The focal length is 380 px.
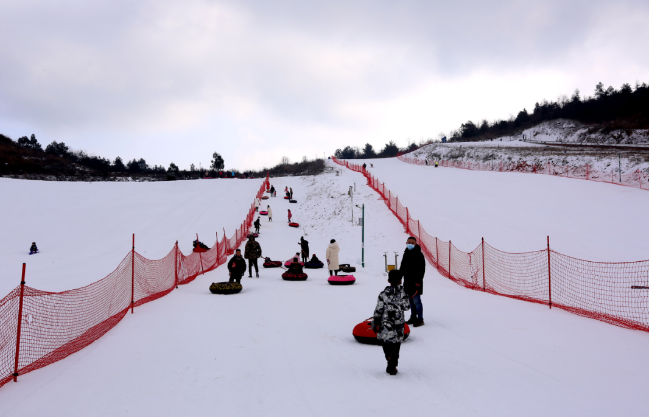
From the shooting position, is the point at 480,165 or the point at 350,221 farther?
the point at 480,165

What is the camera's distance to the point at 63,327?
7.84 m

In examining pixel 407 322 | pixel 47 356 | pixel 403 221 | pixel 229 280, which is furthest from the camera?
pixel 403 221

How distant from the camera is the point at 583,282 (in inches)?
500

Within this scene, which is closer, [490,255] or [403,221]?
[490,255]

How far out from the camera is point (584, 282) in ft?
41.4

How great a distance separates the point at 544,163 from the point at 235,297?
41.0m

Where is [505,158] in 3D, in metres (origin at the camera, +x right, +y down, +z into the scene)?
(24.16, -6.68, 51.66)

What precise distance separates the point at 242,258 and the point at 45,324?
655cm

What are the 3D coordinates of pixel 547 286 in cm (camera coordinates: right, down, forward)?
(722, 253, 1252)

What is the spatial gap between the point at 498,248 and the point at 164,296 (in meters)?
14.5

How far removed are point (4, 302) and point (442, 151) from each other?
236 ft

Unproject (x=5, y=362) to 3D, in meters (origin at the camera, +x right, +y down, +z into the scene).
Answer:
(-5.21, 2.51, 6.24)

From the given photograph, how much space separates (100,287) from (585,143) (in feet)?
246

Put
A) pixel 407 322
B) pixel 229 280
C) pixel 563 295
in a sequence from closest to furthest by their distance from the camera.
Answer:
pixel 407 322, pixel 563 295, pixel 229 280

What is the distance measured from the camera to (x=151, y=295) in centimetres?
1153

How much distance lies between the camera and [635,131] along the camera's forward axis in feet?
188

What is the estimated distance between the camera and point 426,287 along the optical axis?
14.1 m

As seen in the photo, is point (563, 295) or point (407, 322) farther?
point (563, 295)

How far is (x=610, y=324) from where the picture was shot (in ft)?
26.6

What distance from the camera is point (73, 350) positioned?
6892 millimetres

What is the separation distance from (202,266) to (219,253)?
4092mm

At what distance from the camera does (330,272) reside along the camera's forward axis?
1605 cm
